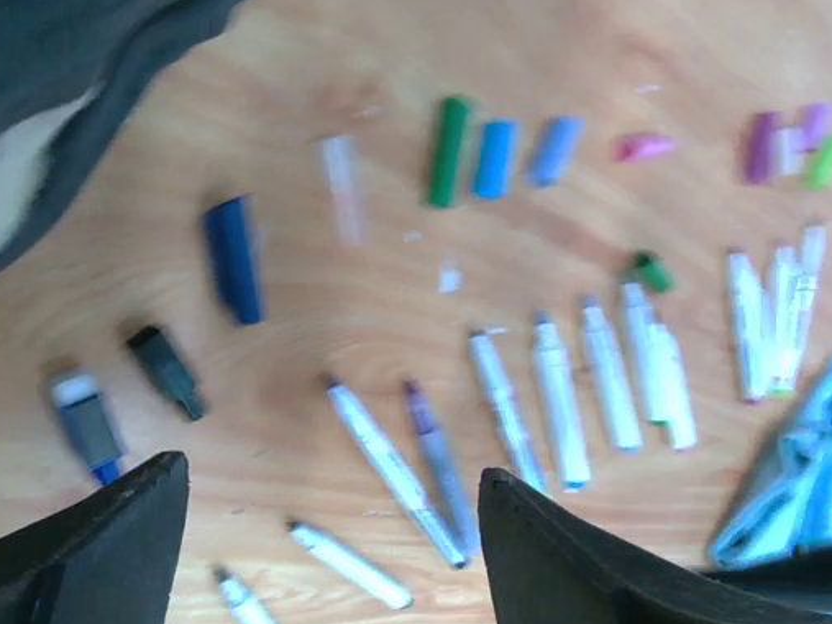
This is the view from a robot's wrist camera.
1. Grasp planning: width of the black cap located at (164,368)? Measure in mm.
about 12 millimetres
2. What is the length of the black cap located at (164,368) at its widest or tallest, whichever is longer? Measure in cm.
about 3.4 centimetres
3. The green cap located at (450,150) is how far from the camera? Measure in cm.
about 25.0 centimetres
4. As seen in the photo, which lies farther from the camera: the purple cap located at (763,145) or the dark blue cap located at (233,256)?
the purple cap
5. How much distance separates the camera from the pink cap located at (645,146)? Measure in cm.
about 32.3 centimetres
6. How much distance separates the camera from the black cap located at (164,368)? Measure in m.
about 0.203 metres
